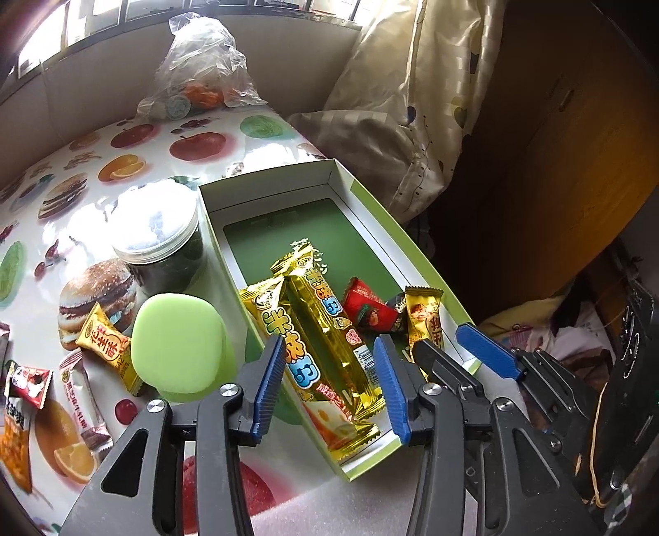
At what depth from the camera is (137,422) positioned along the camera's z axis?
0.05 metres

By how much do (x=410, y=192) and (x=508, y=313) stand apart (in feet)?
1.82

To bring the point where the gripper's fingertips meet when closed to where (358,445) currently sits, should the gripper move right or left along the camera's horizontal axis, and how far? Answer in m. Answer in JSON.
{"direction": "right", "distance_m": 0.019}

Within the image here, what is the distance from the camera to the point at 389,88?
20.05 inches

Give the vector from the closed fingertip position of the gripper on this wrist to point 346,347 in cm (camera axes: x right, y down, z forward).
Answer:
(1.2, 1.1, 2.8)

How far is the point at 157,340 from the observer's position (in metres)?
0.10

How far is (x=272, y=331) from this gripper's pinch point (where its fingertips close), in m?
0.04

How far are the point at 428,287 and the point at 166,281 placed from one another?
19.9 centimetres

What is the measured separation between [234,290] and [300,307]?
0.05m

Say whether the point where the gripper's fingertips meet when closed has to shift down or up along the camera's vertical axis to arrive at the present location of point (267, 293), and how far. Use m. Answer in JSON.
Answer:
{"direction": "up", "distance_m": 0.023}

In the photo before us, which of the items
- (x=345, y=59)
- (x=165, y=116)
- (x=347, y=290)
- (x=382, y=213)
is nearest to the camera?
(x=347, y=290)

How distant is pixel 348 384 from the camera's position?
0.498 feet

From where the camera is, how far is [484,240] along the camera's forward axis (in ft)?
2.47

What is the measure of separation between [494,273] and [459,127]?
20.75 inches

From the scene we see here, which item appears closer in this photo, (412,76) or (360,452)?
(360,452)

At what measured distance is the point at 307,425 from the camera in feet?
0.41

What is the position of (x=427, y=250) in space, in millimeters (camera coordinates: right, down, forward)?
(316, -85, 754)

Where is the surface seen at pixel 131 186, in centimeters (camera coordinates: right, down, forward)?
(-23.2, -10.7, 21.9)

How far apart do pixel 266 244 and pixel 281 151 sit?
0.558ft

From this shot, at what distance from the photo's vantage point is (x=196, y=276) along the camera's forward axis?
182 mm

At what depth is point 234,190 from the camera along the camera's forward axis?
0.21 metres

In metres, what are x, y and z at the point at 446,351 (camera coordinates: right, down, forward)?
(0.104, 0.065, 0.198)

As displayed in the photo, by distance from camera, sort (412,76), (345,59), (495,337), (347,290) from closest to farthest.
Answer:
1. (347,290)
2. (412,76)
3. (345,59)
4. (495,337)

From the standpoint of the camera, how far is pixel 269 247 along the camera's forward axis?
213 mm

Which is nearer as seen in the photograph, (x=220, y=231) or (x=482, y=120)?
(x=220, y=231)

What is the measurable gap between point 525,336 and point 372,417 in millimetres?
782

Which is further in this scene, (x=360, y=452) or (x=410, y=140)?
(x=410, y=140)
